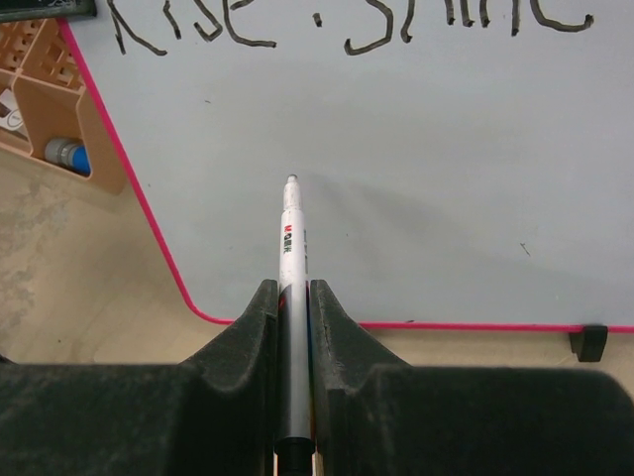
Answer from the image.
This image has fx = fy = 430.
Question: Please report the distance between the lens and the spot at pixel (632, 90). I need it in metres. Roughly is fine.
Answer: around 0.19 metres

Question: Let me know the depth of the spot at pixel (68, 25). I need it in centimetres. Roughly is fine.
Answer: around 21 centimetres

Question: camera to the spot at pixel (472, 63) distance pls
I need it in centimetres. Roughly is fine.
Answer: around 20 centimetres

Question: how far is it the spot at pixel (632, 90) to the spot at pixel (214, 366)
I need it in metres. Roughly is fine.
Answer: around 0.21 metres

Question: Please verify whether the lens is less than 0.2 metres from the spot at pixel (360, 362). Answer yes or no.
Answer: yes

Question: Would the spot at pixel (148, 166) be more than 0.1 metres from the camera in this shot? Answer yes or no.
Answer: yes

